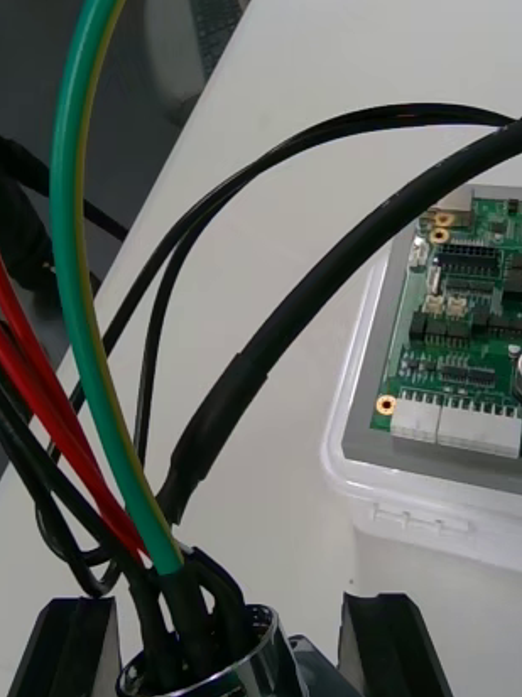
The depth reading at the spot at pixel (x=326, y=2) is seventy-four centimetres.
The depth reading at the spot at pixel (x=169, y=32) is one hundred forty centimetres.
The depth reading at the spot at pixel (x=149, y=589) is nine centimetres.
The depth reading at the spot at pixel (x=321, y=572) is forty centimetres.
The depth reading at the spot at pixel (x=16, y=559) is forty-six centimetres.
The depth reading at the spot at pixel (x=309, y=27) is seventy-two centimetres.
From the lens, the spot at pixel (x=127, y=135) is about two hundred centimetres away.
